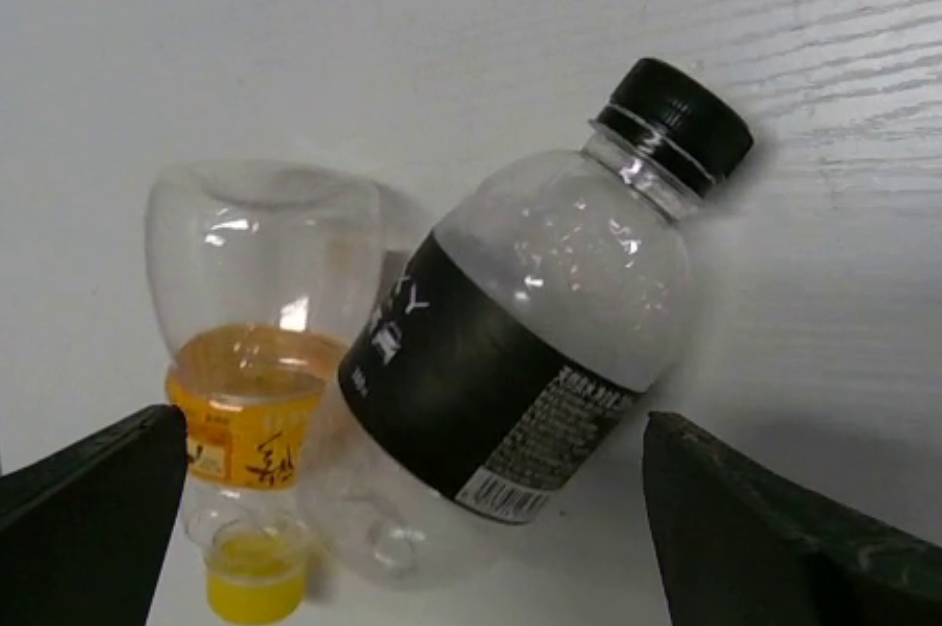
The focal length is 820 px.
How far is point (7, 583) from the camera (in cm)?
9.0
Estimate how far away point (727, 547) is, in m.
0.105
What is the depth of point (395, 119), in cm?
24.4
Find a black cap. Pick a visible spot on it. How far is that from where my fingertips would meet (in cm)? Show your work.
Where the fingertips would meet: pixel (409, 426), depth ≈ 14.9 cm
Black cap: pixel (661, 111), depth ≈ 17.3 cm
Ahead = object depth − fingertip depth = 17.3 − 14.9 = 2.4 cm
Right of the fingertips ≈ 5.2 cm
Down from the fingertips ≈ -6.4 cm
Straight-line distance = √(ahead² + right² + down²) = √(2.4² + 5.2² + (-6.4)²) = 8.6 cm
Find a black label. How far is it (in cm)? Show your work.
Position in the image: (452, 387)
Edges: (372, 317), (574, 471)
Span in pixels = √((574 − 372)² + (471 − 317)²) = 254 px
Real span ≈ 5.8 cm
Distance from the camera = focal length × real span ÷ span in pixels = 820 × 5.8 ÷ 254 = 18.7 cm
